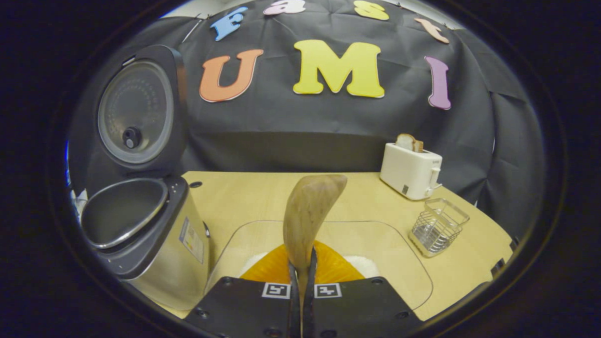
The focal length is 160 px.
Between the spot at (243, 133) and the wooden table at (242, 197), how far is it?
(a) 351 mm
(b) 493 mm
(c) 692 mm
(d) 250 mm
a
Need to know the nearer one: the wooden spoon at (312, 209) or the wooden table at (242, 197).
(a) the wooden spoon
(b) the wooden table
a
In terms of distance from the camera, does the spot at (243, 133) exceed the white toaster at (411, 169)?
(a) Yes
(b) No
a
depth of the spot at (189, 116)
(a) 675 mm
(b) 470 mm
a
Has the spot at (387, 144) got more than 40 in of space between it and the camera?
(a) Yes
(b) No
b
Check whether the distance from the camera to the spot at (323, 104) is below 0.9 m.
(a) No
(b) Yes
b
